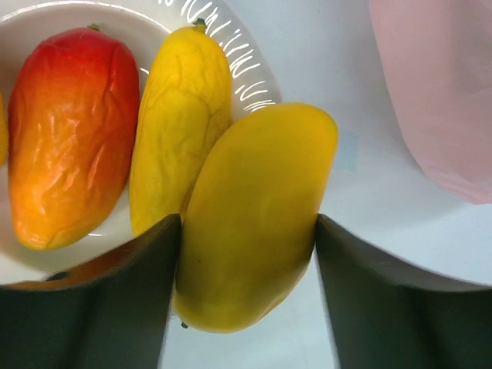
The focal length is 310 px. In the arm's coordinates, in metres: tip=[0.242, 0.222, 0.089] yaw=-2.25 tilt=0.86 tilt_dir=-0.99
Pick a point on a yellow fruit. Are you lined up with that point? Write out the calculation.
Yellow fruit: pixel (248, 226)
Where the gripper would land if lowered straight down: (246, 217)
Gap right in the picture ≈ -0.009 m
Gap up in the picture ≈ 0.002 m
Picture right, in the arm's axes = (cos(yaw), sin(yaw)) = (cos(-2.25), sin(-2.25)) = (-0.628, -0.778)
Picture up, in the arm's axes = (-sin(yaw), cos(yaw)) = (0.778, -0.628)
Move = gap right × picture right + gap up × picture up = -0.009 × (-0.628, -0.778) + 0.002 × (0.778, -0.628) = (0.007, 0.006) m
Target = tip + move = (0.242, 0.222) + (0.007, 0.006) = (0.249, 0.228) m
Distance to move = √(0.007² + 0.006²) = 0.009 m
Lined up (within 0.02 m)? 0.009 < 0.02, so yes
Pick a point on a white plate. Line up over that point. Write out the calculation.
White plate: pixel (141, 23)
Where the gripper would land if lowered straight down: (246, 217)
Gap right in the picture ≈ -0.047 m
Gap up in the picture ≈ 0.102 m
Picture right, in the arm's axes = (cos(yaw), sin(yaw)) = (cos(-2.25), sin(-2.25)) = (-0.628, -0.778)
Picture up, in the arm's axes = (-sin(yaw), cos(yaw)) = (0.778, -0.628)
Move = gap right × picture right + gap up × picture up = -0.047 × (-0.628, -0.778) + 0.102 × (0.778, -0.628) = (0.109, -0.027) m
Target = tip + move = (0.242, 0.222) + (0.109, -0.027) = (0.351, 0.195) m
Distance to move = √(0.109² + (-0.027)²) = 0.112 m
Lined up before moving (within 0.02 m)? 0.112 ≥ 0.02, so no
